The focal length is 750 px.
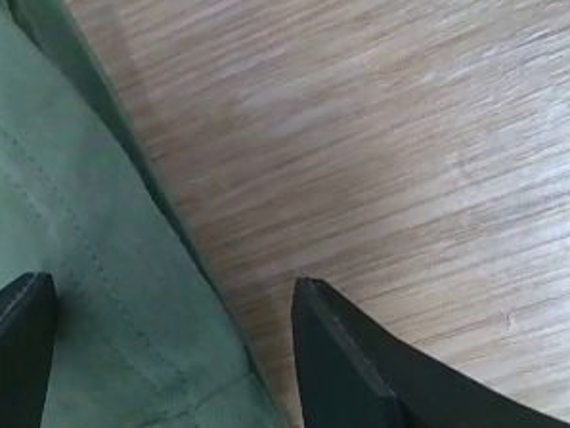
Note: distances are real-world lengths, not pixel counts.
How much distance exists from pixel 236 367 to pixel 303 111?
53 mm

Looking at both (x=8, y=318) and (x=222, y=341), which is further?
(x=222, y=341)

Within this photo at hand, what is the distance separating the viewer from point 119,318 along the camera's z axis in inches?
5.74

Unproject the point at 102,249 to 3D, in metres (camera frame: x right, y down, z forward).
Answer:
(-0.036, 0.007, 0.144)

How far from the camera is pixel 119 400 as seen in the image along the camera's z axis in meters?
0.148

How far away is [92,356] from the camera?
5.81 inches

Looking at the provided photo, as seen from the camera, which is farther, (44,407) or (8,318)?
(44,407)

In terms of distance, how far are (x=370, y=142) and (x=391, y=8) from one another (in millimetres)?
26

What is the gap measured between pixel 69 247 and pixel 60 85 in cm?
3.2

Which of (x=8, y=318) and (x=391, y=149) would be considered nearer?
(x=8, y=318)

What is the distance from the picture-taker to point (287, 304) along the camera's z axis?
15.8 cm

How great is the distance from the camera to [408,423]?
8.1 cm

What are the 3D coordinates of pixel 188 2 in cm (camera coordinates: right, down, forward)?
(-2.0, -4.3, 15.2)

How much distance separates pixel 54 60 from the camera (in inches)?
5.90

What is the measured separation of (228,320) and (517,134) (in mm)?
66

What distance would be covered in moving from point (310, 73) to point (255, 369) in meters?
0.060

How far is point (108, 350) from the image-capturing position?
147 mm

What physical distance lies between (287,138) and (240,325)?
1.60 inches

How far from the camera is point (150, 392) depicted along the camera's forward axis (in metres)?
0.148

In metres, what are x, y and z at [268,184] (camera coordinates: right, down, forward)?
(-0.004, -0.006, 0.155)

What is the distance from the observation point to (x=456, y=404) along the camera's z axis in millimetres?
88
